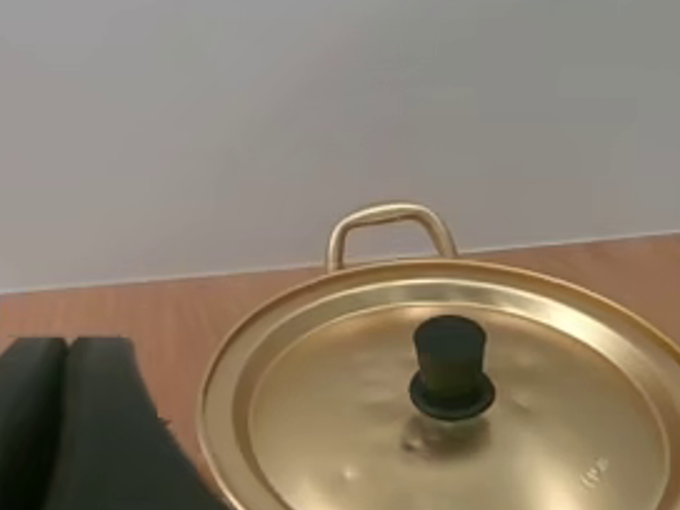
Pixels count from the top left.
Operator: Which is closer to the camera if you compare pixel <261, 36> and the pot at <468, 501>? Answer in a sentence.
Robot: Of pixel <261, 36> and the pot at <468, 501>, the shallower in depth is the pot at <468, 501>.
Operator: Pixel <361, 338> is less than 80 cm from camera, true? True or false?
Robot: true
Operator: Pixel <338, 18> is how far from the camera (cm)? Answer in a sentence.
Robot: Pixel <338, 18> is at a depth of 47.4 cm.
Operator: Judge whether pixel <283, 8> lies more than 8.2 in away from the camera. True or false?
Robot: true
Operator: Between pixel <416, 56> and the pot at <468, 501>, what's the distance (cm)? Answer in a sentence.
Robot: The distance of pixel <416, 56> from the pot at <468, 501> is about 25.1 cm.
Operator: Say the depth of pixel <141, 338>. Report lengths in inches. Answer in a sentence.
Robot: Looking through the camera, pixel <141, 338> is about 19.6 in away.
